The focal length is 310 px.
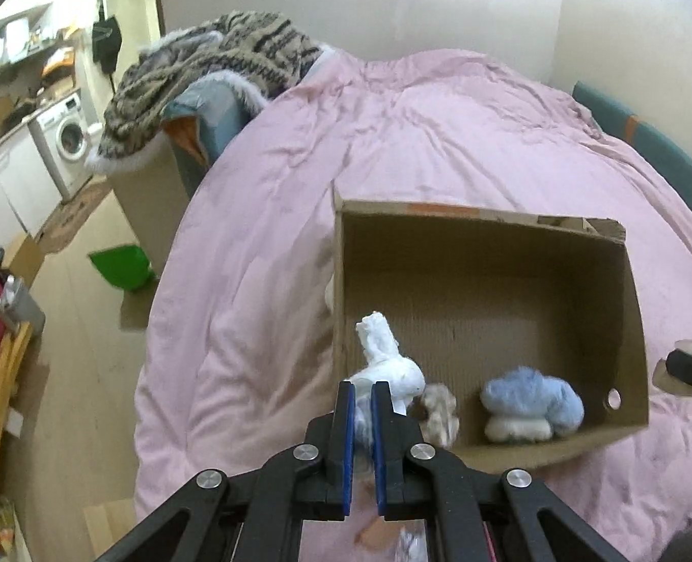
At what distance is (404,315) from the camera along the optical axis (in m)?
0.301

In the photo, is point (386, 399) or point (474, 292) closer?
point (386, 399)

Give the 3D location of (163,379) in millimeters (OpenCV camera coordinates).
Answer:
(-201, 103, 290)

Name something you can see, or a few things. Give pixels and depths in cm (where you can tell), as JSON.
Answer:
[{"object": "blue fluffy toy", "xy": [533, 398], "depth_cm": 21.7}, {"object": "white soft toy", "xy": [389, 363], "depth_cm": 13.4}, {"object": "knitted blanket", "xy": [212, 67], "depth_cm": 48.2}, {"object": "open cardboard box", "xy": [635, 328]}, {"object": "beige scrunchie", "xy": [440, 407], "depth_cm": 24.3}, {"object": "cardboard tube", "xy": [374, 534], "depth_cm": 19.0}]

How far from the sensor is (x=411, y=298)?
30.8cm

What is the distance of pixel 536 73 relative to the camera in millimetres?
1259

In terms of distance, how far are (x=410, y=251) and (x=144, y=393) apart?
32.0 cm

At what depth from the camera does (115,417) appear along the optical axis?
72.0cm

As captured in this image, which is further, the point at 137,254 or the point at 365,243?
the point at 137,254

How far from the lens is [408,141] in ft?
2.294

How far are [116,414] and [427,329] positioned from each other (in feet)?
3.225

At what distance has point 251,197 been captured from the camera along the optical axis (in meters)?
0.438

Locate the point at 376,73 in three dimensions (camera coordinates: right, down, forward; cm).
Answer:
(12.0, -93.5, 118.3)

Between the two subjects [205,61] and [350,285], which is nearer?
[350,285]

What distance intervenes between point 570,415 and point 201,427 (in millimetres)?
347

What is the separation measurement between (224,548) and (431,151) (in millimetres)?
754

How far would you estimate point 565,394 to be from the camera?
0.683 feet

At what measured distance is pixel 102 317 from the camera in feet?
3.181
